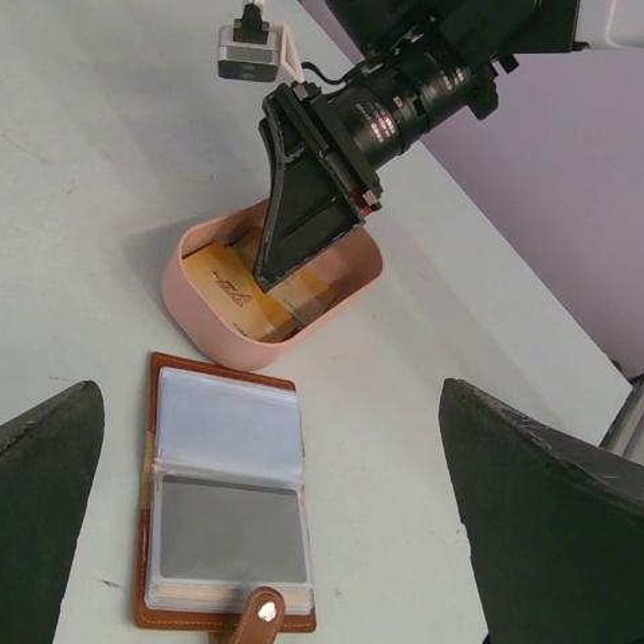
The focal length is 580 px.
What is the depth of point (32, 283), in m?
0.351
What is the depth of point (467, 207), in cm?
71.2
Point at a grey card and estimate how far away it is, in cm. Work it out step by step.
Location: (232, 533)
Endpoints: (230, 582), (235, 484)
Size in pixels = sqrt((235 - 230)^2 + (582 - 484)^2) = 98 px
Actual size ≈ 5.2 cm
Depth = focal length * actual size / size in pixels = 580 * 5.2 / 98 = 30.8 cm
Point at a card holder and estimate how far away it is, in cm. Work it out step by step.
Location: (208, 470)
Endpoints: (141, 490), (301, 499)
Size in pixels = sqrt((301 - 141)^2 + (499 - 490)^2) = 160 px
Actual size ≈ 9.5 cm
Depth = focal length * actual size / size in pixels = 580 * 9.5 / 160 = 34.4 cm
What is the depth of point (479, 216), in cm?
71.3
